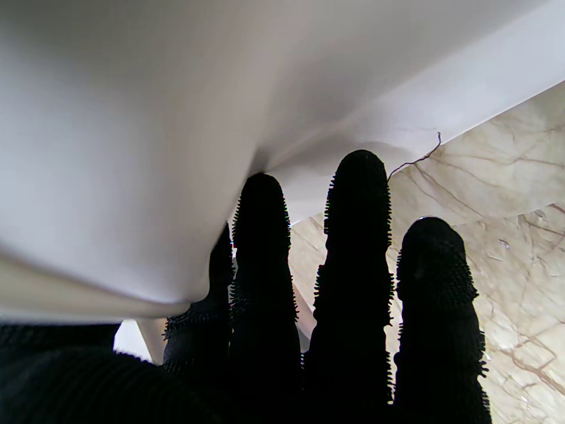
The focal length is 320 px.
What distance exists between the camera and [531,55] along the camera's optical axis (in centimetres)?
11.5

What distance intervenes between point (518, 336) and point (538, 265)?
4.8cm

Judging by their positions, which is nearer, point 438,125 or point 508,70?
point 508,70

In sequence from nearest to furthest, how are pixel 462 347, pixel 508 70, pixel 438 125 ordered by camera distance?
pixel 462 347, pixel 508 70, pixel 438 125

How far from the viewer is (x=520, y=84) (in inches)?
4.78

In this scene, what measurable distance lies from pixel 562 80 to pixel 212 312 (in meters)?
0.139

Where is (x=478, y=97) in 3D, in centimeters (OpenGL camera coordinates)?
(7.9, 4.6, -13.4)

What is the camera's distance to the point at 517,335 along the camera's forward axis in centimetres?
16.5

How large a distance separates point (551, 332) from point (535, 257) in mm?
39

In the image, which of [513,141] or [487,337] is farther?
[487,337]

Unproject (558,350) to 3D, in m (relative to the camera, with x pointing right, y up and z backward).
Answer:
(0.126, -0.063, -0.148)

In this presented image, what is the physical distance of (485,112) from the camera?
0.442ft

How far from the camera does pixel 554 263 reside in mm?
133

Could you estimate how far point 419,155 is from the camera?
16.0cm

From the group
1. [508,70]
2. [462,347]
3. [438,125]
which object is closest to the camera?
[462,347]

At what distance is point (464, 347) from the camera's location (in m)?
0.092

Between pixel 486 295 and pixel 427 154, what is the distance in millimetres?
81

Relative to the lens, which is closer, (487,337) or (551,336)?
(551,336)

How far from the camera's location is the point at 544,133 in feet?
0.385

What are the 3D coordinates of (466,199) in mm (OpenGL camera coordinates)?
(88, 6, -157)

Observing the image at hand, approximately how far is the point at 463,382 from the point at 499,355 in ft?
0.398

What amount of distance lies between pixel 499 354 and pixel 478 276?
0.051 m

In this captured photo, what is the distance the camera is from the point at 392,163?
0.168m
